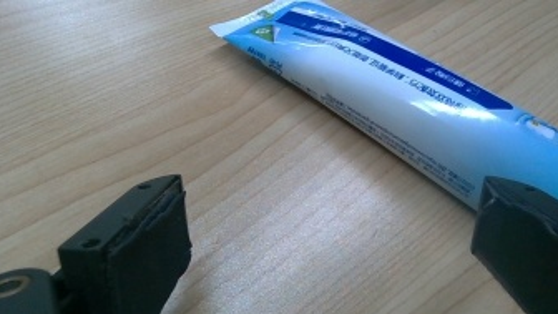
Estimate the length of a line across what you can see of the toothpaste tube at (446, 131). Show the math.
Actual size ≈ 3.6 cm
Opposite edges: (424, 174), (473, 83)
Size in the image = √((473 − 424)² + (174 − 83)²) = 103 px
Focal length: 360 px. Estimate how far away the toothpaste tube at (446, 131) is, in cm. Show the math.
Distance from the camera = focal length × actual size ÷ size in the image = 360 × 3.6 ÷ 103 = 12.6 cm
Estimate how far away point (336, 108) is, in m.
0.148
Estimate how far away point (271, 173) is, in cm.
14.0
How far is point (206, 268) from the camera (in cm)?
11.9
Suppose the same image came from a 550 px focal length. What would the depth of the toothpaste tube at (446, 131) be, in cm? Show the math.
Distance from the camera = focal length × actual size ÷ size in the image = 550 × 3.6 ÷ 103 = 19.2 cm
